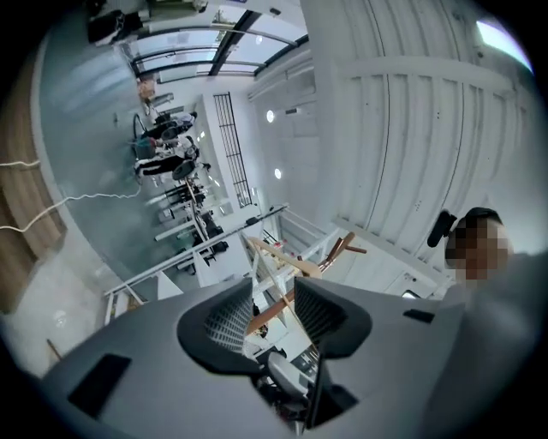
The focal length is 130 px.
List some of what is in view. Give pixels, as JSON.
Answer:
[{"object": "hanger", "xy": [278, 255]}]

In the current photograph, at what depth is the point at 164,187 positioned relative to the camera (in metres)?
3.008

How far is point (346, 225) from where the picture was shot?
1.702 m

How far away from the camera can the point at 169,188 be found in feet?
10.113
